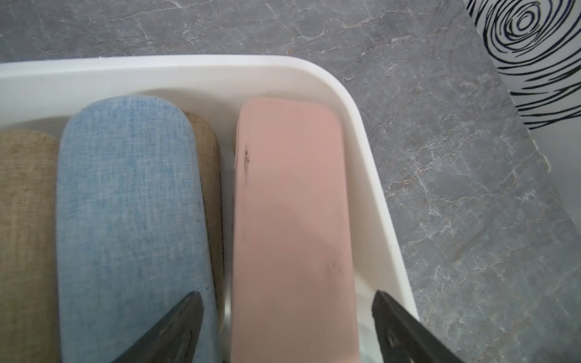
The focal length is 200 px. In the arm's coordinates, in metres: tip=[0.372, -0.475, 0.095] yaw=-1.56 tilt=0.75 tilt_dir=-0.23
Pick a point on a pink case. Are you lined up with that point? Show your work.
Pink case: pixel (293, 285)
Going straight down, the gripper lands at: (284, 293)
Gap right in the picture ~ 0.005 m
Gap up in the picture ~ 0.004 m
Picture right, in the arm's axes = (cos(yaw), sin(yaw)) = (cos(-1.56), sin(-1.56)) = (0.011, -1.000)
Picture up, in the arm's axes = (-sin(yaw), cos(yaw)) = (1.000, 0.011)
Move = gap right * picture right + gap up * picture up = 0.005 * (0.011, -1.000) + 0.004 * (1.000, 0.011) = (0.004, -0.005) m
Goal = tip + move = (0.372, -0.475) + (0.004, -0.005) = (0.376, -0.480) m
Length of the move = sqrt(0.004**2 + (-0.005)**2) = 0.006 m
Lined up (within 0.02 m)? 0.006 < 0.02, so yes
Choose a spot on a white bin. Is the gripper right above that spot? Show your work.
White bin: pixel (47, 89)
Going straight down, the gripper lands at: (284, 293)
Gap right in the picture ~ -0.134 m
Gap up in the picture ~ 0.102 m
Picture right, in the arm's axes = (cos(yaw), sin(yaw)) = (cos(-1.56), sin(-1.56)) = (0.011, -1.000)
Picture up, in the arm's axes = (-sin(yaw), cos(yaw)) = (1.000, 0.011)
Move = gap right * picture right + gap up * picture up = -0.134 * (0.011, -1.000) + 0.102 * (1.000, 0.011) = (0.101, 0.135) m
Goal = tip + move = (0.372, -0.475) + (0.101, 0.135) = (0.473, -0.340) m
Length of the move = sqrt(0.101**2 + 0.135**2) = 0.169 m
Lined up (within 0.02 m)? 0.169 >= 0.02, so no
